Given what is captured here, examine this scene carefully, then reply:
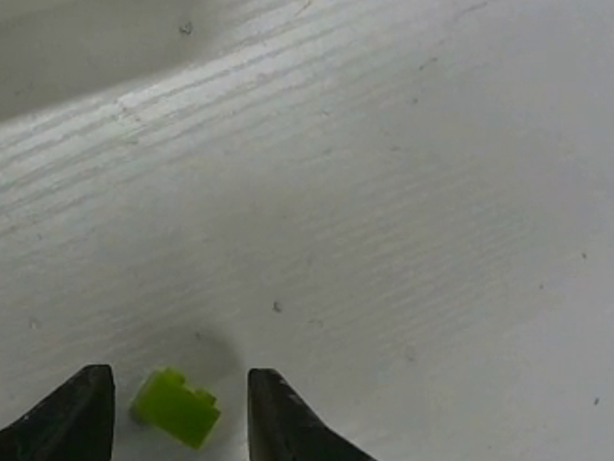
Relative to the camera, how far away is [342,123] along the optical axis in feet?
0.56

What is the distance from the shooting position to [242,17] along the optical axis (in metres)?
0.17

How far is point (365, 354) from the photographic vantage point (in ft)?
0.55

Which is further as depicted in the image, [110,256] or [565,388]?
[565,388]

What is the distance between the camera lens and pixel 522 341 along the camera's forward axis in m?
0.18

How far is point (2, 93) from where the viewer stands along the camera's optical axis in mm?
148

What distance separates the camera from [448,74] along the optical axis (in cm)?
18.2

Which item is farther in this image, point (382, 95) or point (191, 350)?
point (382, 95)

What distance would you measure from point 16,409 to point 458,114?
0.12m

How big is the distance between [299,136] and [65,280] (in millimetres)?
60

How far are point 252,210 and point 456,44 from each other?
64 mm

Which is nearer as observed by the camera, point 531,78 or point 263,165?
point 263,165

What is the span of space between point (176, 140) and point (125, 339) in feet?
0.14

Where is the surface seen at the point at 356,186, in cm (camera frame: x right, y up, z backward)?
(1.1, 1.0, -17.1)

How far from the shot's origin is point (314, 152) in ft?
0.55

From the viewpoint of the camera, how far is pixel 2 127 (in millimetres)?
147

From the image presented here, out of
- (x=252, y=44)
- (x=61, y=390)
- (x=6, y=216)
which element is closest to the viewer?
(x=61, y=390)

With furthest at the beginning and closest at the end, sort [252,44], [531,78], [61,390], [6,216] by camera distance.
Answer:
[531,78] > [252,44] > [6,216] > [61,390]

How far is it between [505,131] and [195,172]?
7.6 cm

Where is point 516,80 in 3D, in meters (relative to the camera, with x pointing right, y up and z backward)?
(0.049, 0.035, -0.188)

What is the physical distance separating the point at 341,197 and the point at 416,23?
0.149 feet

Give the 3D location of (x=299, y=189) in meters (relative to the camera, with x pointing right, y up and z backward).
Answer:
(-0.002, 0.009, -0.167)

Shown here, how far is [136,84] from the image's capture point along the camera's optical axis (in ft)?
0.52
